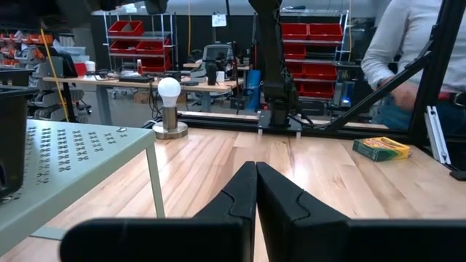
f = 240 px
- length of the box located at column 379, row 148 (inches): 4.5
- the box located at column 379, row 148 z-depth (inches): 20.8
